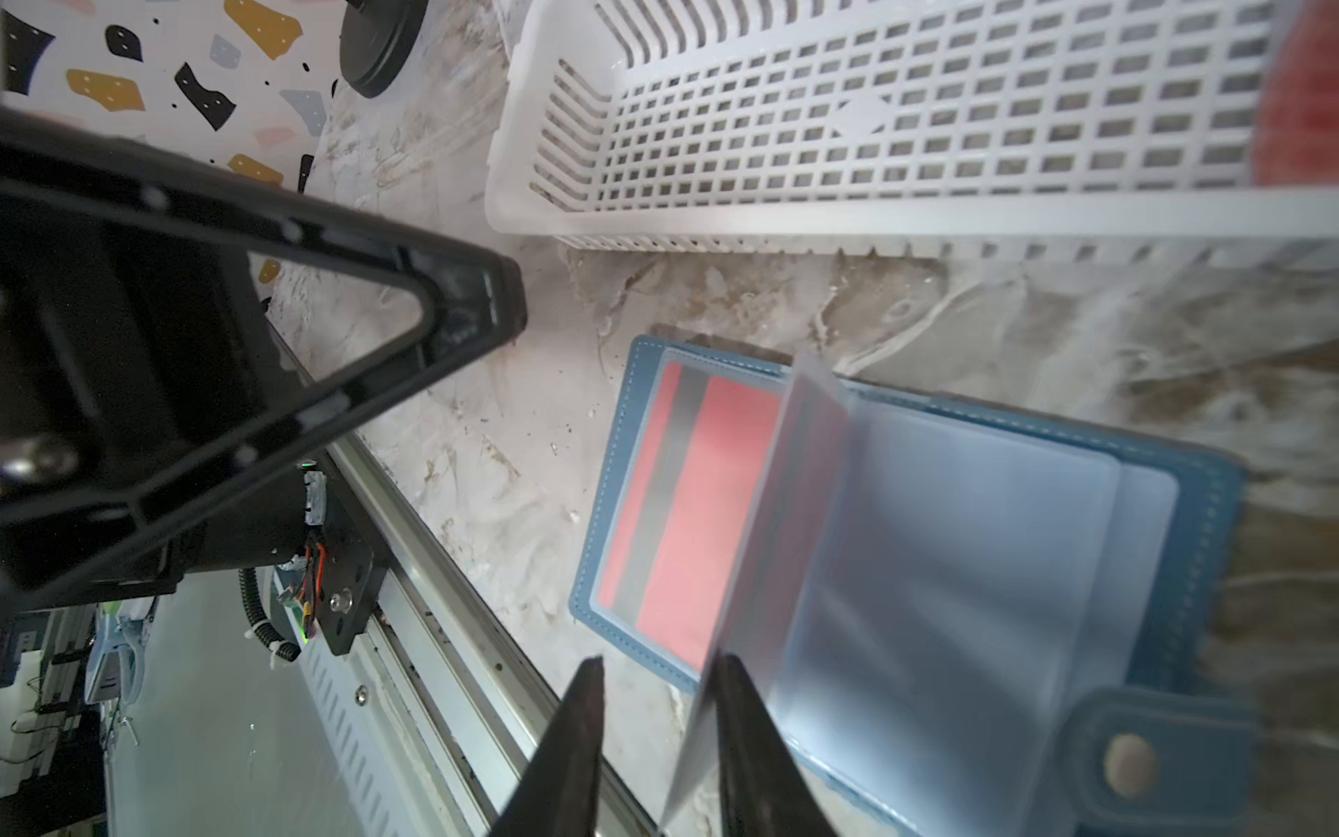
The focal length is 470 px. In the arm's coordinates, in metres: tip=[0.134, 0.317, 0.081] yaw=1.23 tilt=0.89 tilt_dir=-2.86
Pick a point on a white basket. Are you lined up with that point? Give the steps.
White basket: pixel (764, 126)
Spot straight below the gripper: (776, 627)
Gap right in the image ≈ 0.011 m (measured in the arm's xy plane; from this camera angle, the point appears left of the landing spot)
Gap up in the image ≈ 0.159 m
Image right, in the arm's axes = (cos(yaw), sin(yaw)) = (cos(1.23), sin(1.23)) = (0.334, 0.942)
Image up, in the arm's axes = (-sin(yaw), cos(yaw)) = (-0.942, 0.334)
Move = gap right × image right + gap up × image up = 0.011 × (0.334, 0.942) + 0.159 × (-0.942, 0.334) = (-0.146, 0.063) m
New position = tip + move = (0.134, 0.317) + (-0.146, 0.063) = (-0.012, 0.380) m
Distance to move = √((-0.146)² + 0.063²) = 0.159 m
Lined up (within 0.02 m)? 0.159 ≥ 0.02, so no
